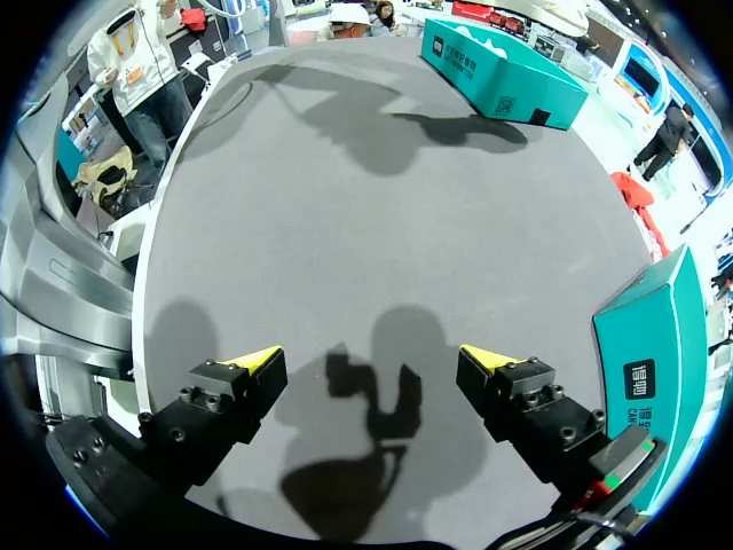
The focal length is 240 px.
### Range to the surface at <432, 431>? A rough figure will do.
19 centimeters

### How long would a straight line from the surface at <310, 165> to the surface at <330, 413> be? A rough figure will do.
30 centimeters

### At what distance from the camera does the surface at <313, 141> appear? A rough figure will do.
33 centimeters

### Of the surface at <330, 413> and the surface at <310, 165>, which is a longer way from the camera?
the surface at <310, 165>

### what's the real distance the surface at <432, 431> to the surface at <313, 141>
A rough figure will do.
41 centimeters

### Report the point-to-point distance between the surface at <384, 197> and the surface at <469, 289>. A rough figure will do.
15 centimeters

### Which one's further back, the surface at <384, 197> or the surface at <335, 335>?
the surface at <384, 197>

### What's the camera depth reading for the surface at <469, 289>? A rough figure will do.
25 centimeters

